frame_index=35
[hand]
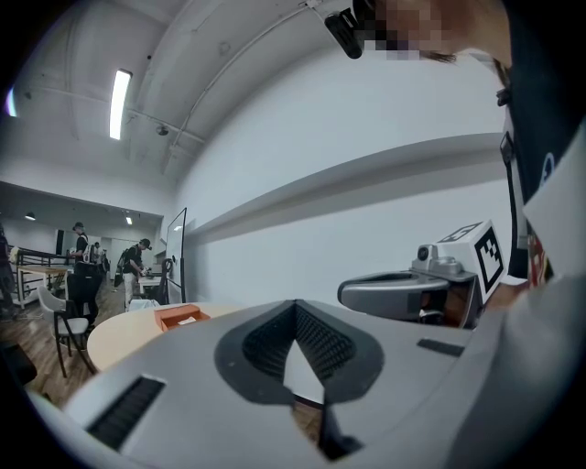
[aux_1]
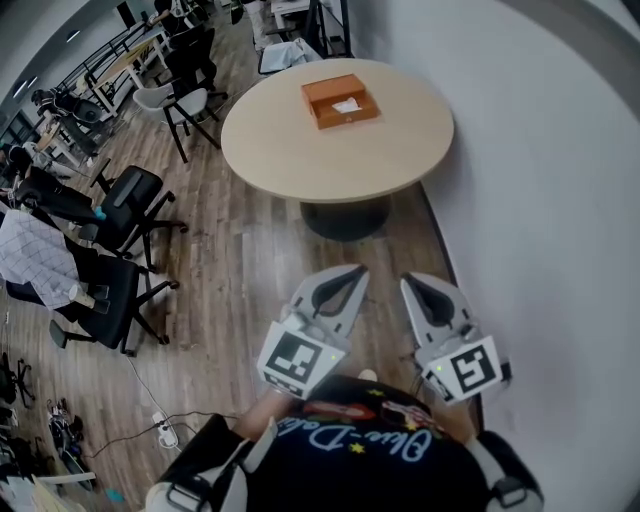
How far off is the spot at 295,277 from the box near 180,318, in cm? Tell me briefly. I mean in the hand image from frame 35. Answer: roughly 70.4 cm
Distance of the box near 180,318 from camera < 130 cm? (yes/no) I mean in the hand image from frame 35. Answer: Yes
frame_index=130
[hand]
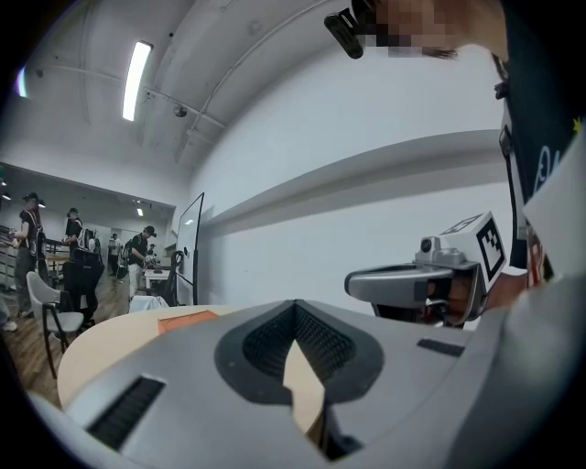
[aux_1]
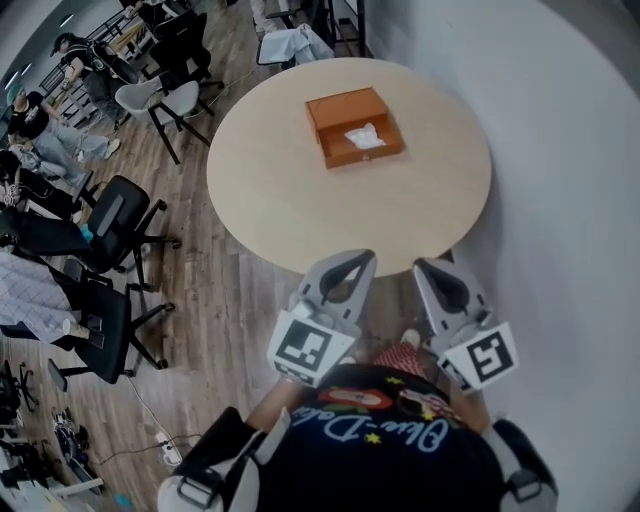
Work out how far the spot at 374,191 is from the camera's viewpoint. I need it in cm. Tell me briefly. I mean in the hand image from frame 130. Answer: Roughly 58.0 cm.
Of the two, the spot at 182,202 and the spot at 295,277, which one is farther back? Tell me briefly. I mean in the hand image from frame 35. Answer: Probably the spot at 182,202.
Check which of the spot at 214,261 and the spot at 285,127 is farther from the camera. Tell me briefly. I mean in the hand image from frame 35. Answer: the spot at 214,261
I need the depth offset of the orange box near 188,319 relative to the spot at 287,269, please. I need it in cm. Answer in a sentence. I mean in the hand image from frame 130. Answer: My estimate is -37.1 cm.
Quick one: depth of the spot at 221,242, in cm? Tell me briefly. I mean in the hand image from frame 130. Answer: Looks like 142.7 cm.
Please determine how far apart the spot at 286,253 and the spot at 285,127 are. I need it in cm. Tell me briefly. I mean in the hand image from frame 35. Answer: Estimated: 82.8 cm.
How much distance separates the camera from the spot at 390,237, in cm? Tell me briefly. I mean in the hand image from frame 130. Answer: 51.5 cm.
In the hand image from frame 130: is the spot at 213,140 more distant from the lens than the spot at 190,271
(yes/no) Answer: Yes
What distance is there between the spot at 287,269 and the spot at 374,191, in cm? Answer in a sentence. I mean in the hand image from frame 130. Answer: That's roughly 63.5 cm.
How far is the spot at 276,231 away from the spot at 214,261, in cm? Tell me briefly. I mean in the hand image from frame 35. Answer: Straight line: 92.1 cm.
